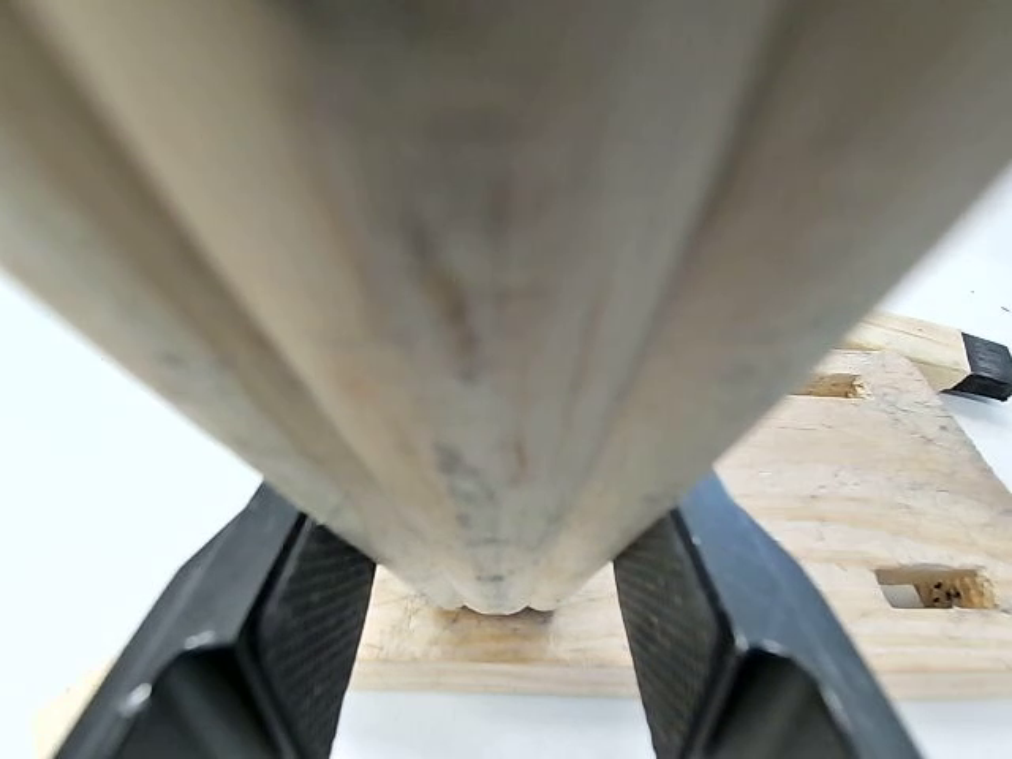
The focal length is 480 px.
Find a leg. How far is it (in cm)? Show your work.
Location: (476, 285)
Opposite edges: (51, 306), (873, 306)
Apparent span = 873 - 51 = 822 px
Real span: about 6.2 cm
Depth = focal length * real span / apparent span = 480 * 6.2 / 822 = 3.6 cm
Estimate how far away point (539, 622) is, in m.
0.106
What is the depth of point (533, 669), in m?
0.102
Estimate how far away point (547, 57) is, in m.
0.024
